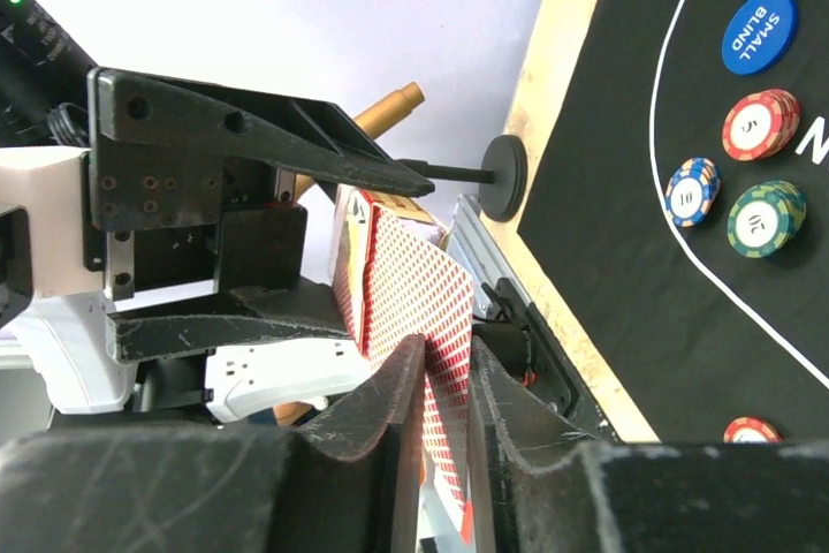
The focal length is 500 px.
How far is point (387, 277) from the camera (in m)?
0.18
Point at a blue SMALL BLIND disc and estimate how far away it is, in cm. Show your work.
Pixel: (759, 32)
Opposite edges: (723, 38), (792, 38)
Size in pixels = 792 - 723 = 69 px
Physical size ~ 4.6 cm
Distance = focal length * physical size / size in pixels = 500 * 4.6 / 69 = 33.3 cm
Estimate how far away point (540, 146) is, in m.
0.57
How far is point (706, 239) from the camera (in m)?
0.35
